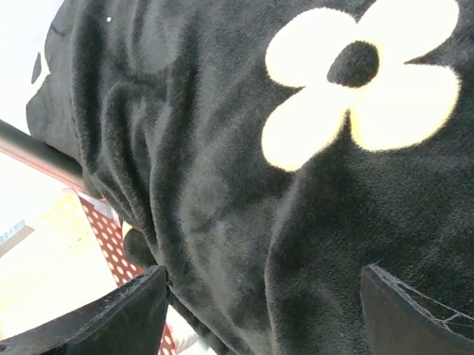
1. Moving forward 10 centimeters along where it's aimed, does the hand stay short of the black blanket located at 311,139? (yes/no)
no
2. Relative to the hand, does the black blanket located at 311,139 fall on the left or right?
Pretty sure it's right.
